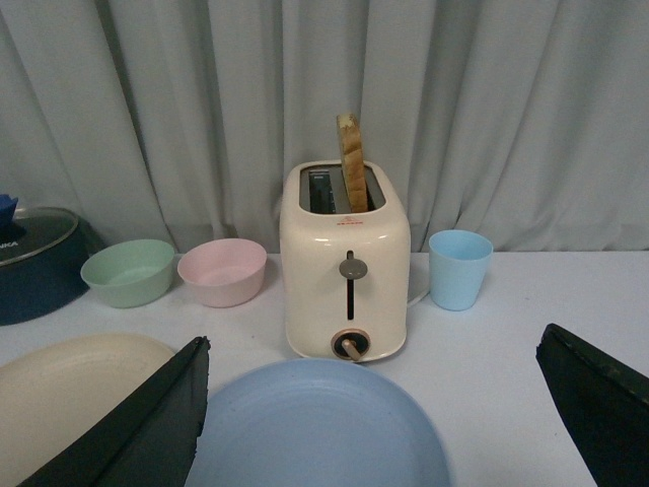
Where along the depth axis is the surface at (463, 444), counting from the camera? No need to be exact. ~35 cm.
Let me know the depth of the surface at (215, 46). No need to be exact. ~46 cm.
Who's farther from the camera here, the surface at (173, 55) or the surface at (111, 266)? The surface at (111, 266).
ok so the surface at (116, 259) and the surface at (385, 381), which one is further away from the camera in this shot The surface at (116, 259).
Give the depth of the surface at (20, 123) relative to the camera. No need to be exact. ~51 cm.
Estimate the true distance between the surface at (20, 123) and the surface at (111, 266). No need to be exact. ~21 cm.
